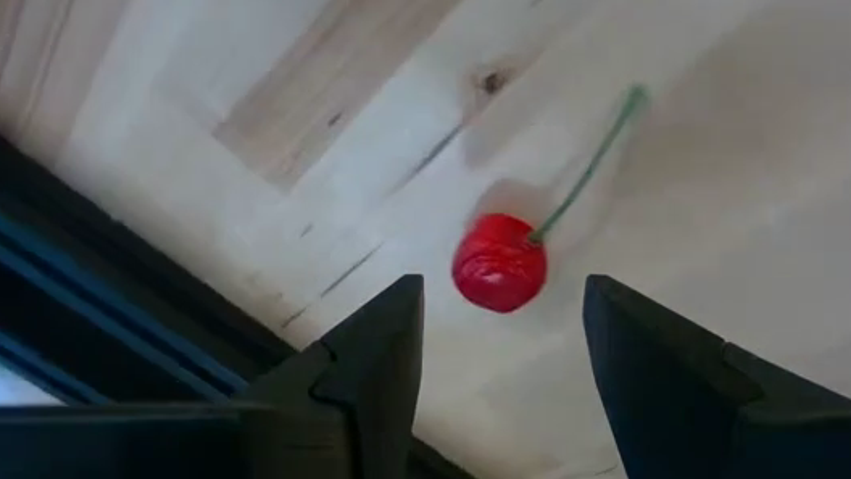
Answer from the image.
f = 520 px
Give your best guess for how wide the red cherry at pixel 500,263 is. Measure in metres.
It's about 0.022 metres across.
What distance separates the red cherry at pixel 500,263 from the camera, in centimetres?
Depth: 12.3 centimetres.
